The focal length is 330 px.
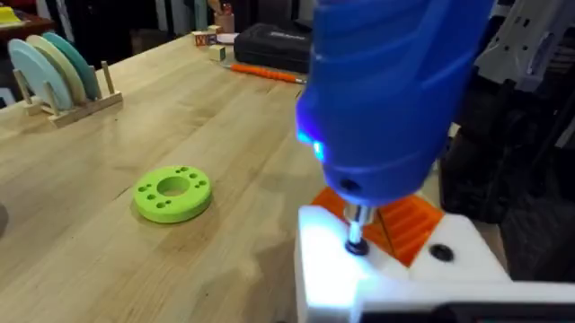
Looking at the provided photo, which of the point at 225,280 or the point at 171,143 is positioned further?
the point at 171,143

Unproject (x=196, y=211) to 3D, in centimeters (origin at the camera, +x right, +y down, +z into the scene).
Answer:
(-10.2, 5.4, 37.7)

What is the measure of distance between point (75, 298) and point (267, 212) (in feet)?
0.676

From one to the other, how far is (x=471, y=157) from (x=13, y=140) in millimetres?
639

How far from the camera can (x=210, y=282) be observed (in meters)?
0.316

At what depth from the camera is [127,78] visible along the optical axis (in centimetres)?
68.7

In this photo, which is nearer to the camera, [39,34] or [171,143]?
[171,143]

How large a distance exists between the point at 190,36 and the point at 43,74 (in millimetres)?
551

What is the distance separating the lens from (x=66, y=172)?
429 mm

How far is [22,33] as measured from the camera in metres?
1.323

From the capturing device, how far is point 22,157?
448 mm

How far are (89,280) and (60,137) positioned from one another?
0.284 metres

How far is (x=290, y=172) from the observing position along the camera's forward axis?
46.6 centimetres

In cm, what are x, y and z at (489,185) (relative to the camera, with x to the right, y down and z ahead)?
(25.4, 2.6, 40.8)

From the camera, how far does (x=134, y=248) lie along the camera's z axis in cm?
34.1

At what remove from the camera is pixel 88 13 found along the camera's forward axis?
1.977 meters

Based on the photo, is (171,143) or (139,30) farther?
(139,30)

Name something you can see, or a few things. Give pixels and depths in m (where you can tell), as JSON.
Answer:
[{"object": "white holder", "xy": [337, 270]}, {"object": "plate rack", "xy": [88, 109], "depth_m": 0.550}, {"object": "black case", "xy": [279, 40], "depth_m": 0.789}]
